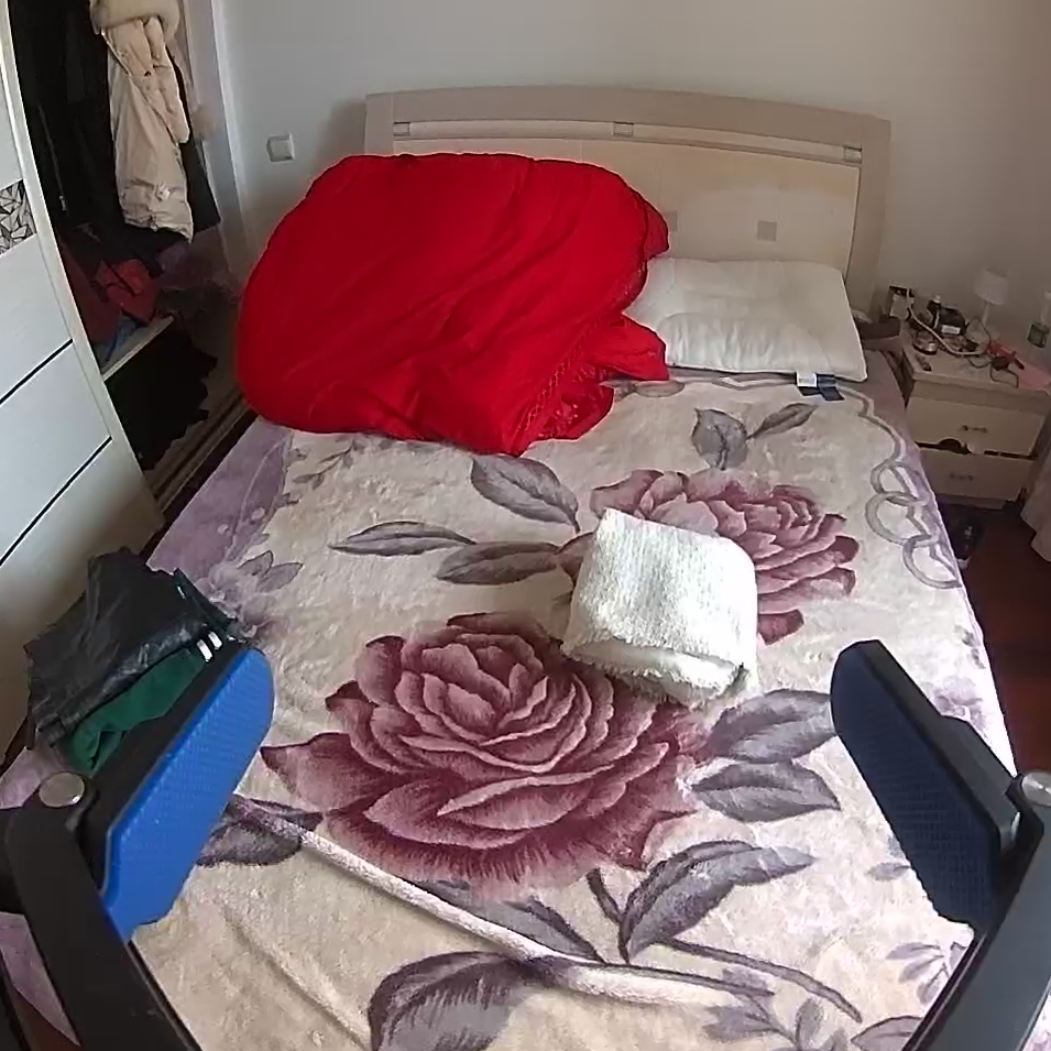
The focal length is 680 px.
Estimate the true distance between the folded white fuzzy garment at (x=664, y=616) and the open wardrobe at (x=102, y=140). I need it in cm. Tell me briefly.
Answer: About 197 centimeters, straight-line.
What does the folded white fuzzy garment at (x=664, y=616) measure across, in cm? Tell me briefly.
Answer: Around 22 centimeters, I'd say.
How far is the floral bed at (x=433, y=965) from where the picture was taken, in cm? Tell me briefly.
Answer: Its depth is about 45 centimeters.
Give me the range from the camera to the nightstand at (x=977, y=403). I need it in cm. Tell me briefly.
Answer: 147 centimeters or so.
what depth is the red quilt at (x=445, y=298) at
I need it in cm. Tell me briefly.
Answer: I'd estimate 125 centimeters.
